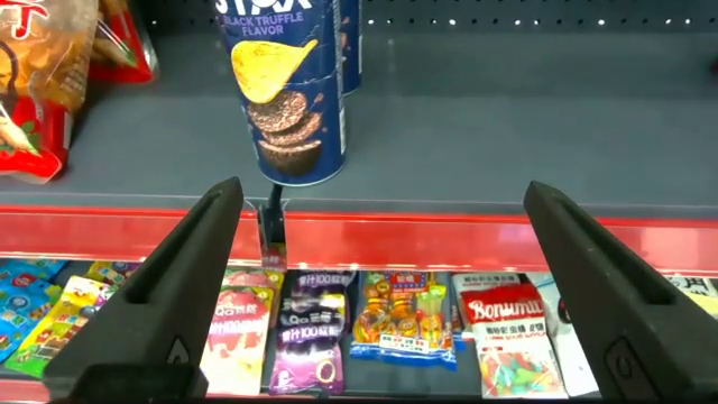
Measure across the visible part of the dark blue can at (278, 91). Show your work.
True size ≈ 6.1 cm
Endpoints: (241, 93), (343, 90)
Size in pixels = sqrt((343 - 241)^2 + (93 - 90)^2) = 102 px
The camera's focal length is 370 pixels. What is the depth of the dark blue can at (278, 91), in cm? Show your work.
Depth = focal length * true size / size in pixels = 370 * 6.1 / 102 = 22.1 cm
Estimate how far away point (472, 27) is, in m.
0.446
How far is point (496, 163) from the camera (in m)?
0.277
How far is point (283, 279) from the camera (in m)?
0.660
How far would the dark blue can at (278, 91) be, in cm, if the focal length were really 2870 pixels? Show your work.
Depth = focal length * true size / size in pixels = 2870 * 6.1 / 102 = 171.6 cm
